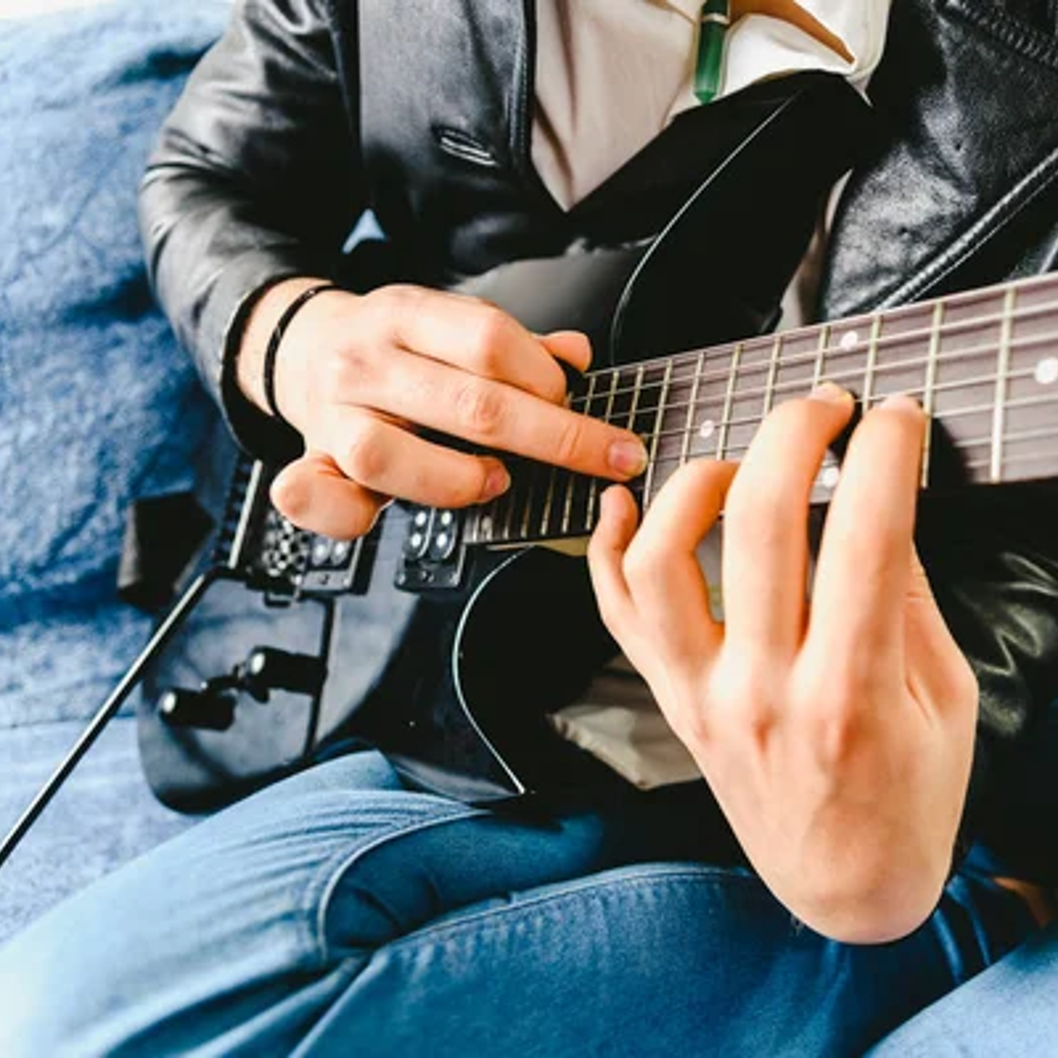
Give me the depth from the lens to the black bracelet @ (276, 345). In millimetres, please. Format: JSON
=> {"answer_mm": 474}
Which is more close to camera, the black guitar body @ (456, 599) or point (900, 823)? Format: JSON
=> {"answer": "point (900, 823)"}
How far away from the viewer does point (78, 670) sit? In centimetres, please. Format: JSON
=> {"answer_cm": 62.9}
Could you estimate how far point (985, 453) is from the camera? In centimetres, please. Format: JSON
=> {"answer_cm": 30.6}
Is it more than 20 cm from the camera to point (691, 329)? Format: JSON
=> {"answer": true}
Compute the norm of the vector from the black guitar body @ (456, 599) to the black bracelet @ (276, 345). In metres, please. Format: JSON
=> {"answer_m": 0.126}
